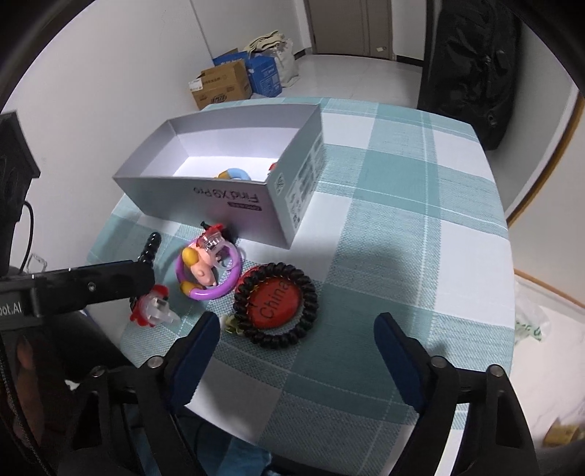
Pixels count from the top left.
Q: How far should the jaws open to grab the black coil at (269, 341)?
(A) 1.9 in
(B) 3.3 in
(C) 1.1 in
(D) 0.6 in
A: (A) 1.9 in
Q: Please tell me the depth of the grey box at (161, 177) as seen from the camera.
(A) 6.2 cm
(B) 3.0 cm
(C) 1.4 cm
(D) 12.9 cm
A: (D) 12.9 cm
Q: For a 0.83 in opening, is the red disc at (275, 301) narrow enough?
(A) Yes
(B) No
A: (B) No
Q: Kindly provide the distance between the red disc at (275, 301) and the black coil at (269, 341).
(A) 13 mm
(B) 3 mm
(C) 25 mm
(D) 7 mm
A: (C) 25 mm
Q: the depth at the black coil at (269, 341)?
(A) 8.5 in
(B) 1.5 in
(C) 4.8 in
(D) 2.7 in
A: (C) 4.8 in
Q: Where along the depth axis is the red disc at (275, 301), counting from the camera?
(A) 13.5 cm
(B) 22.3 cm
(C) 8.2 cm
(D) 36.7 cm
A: (A) 13.5 cm
